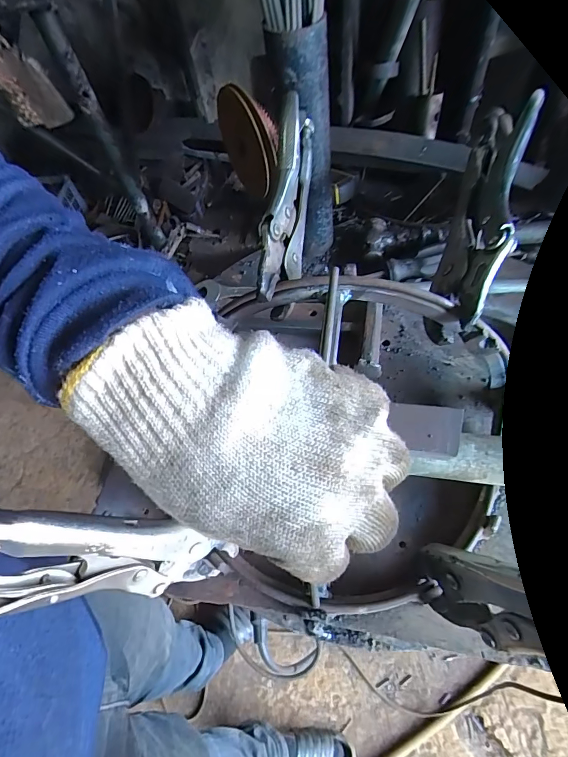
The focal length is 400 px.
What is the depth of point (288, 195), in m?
0.284
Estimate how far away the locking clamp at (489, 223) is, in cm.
29.6
